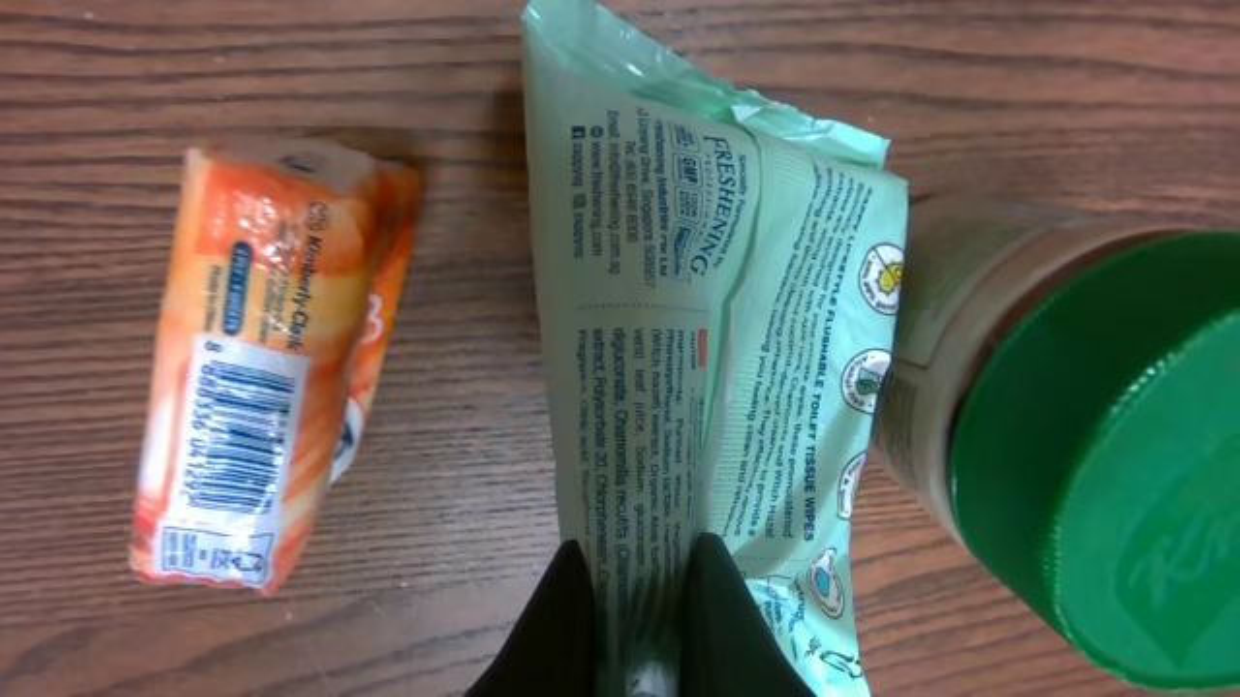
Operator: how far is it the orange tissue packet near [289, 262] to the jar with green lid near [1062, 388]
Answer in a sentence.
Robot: The direct distance between the orange tissue packet near [289, 262] and the jar with green lid near [1062, 388] works out to 0.109 m.
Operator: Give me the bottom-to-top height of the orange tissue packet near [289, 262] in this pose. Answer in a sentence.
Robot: The orange tissue packet near [289, 262] stands 0.053 m high.
